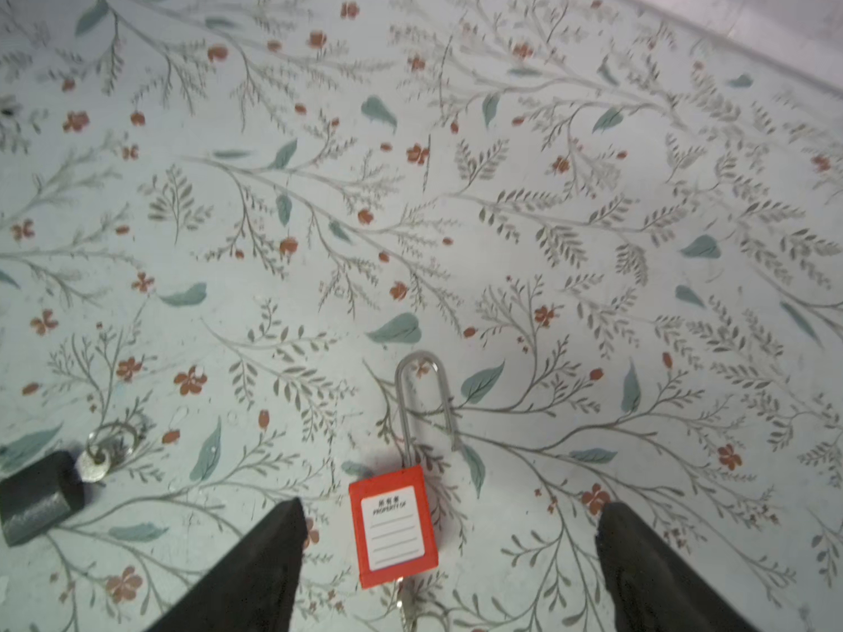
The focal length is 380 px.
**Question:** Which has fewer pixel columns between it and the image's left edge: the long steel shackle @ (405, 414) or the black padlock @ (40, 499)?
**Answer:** The black padlock

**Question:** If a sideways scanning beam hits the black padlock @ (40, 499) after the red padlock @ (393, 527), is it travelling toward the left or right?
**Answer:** Left

